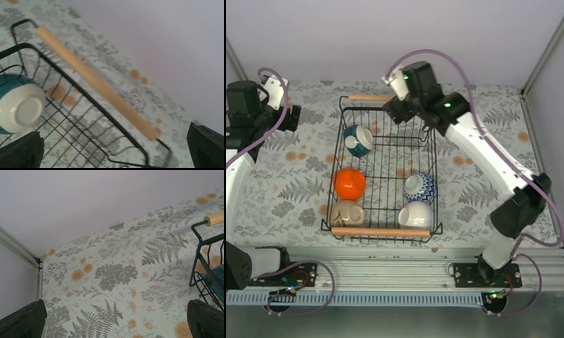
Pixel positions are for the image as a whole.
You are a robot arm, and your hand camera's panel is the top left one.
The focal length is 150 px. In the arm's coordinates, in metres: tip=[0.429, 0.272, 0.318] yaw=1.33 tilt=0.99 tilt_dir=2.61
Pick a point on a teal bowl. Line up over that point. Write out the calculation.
Teal bowl: pixel (8, 103)
Going straight down, the gripper lands at: (63, 156)
Gap right in the picture ≈ -0.109 m
Gap up in the picture ≈ 0.069 m
Picture right, in the arm's axes = (cos(yaw), sin(yaw)) = (cos(1.33), sin(1.33)) = (0.238, 0.971)
Picture up, in the arm's axes = (-sin(yaw), cos(yaw)) = (-0.971, 0.238)
Move = gap right * picture right + gap up * picture up = -0.109 * (0.238, 0.971) + 0.069 * (-0.971, 0.238) = (-0.093, -0.089) m
Target = tip + move = (0.429, 0.272) + (-0.093, -0.089) = (0.336, 0.183) m
Distance to move = sqrt((-0.093)^2 + (-0.089)^2) = 0.129 m
Lined up before moving (within 0.02 m)? 0.129 >= 0.02, so no
